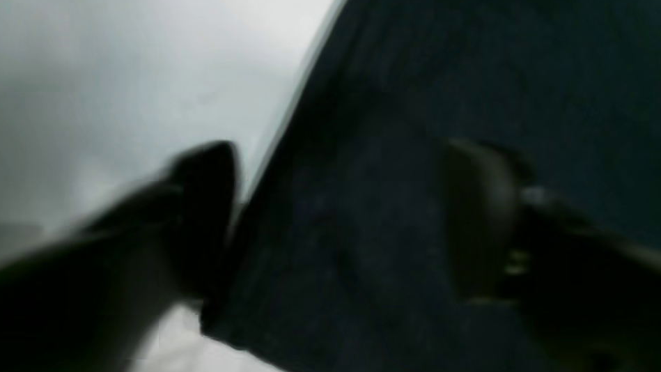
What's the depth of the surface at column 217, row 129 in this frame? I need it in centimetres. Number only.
17.4
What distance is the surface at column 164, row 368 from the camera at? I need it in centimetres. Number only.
16.1
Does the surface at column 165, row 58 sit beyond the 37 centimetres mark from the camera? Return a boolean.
False
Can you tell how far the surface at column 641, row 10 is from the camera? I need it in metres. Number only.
0.232
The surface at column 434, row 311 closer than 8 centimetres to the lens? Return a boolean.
False
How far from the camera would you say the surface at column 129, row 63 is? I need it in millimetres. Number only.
169
